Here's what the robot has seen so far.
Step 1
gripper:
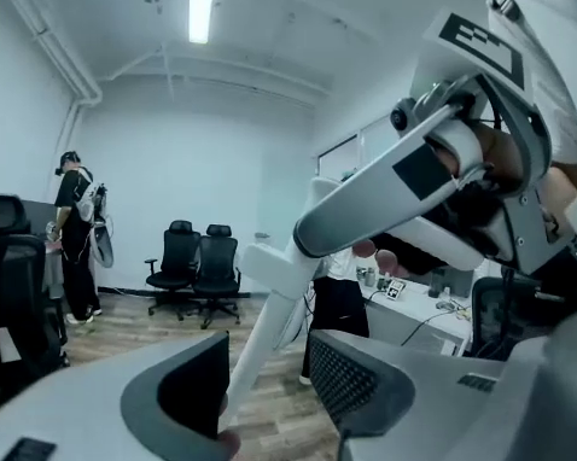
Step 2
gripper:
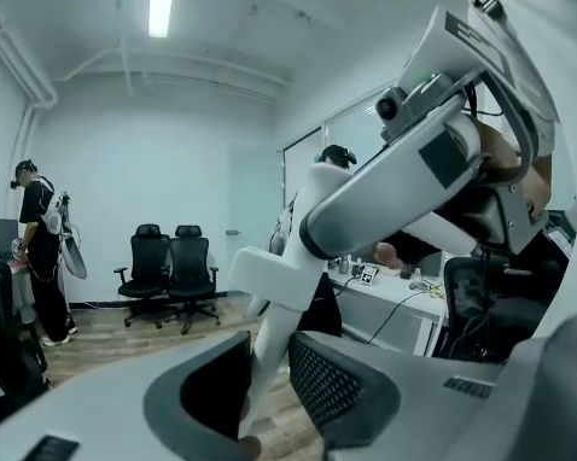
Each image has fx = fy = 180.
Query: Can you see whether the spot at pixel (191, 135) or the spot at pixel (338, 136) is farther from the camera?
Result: spot at pixel (191, 135)
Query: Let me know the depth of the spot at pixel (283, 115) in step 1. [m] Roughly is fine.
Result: 2.9
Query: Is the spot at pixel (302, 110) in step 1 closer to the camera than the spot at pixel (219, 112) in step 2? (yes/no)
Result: no
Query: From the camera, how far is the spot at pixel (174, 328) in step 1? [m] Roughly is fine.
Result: 1.5
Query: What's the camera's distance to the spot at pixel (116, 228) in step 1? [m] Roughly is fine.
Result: 1.9
